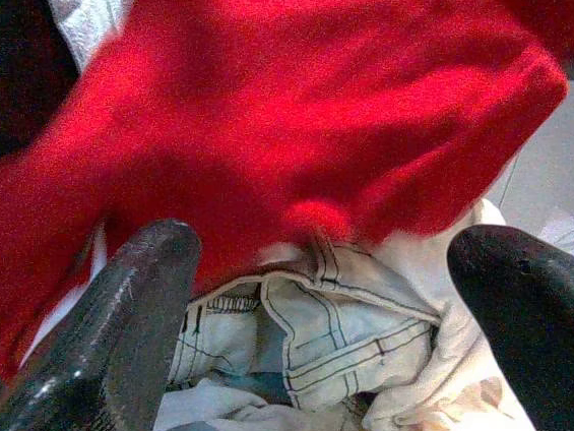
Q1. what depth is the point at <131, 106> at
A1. approx. 12.3 centimetres

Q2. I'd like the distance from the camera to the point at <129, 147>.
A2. approx. 12.0 centimetres

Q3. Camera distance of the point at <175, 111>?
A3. approx. 12.5 centimetres

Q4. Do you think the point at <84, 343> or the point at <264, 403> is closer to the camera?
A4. the point at <84, 343>

